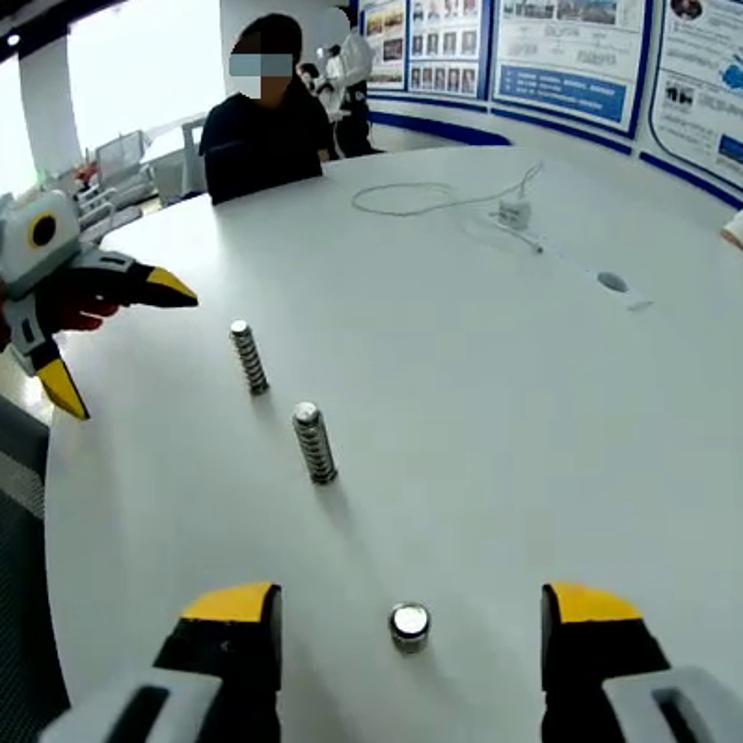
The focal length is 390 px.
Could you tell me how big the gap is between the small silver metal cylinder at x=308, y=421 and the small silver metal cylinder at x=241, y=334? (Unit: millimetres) 81 mm
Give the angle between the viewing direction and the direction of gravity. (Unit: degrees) 47°
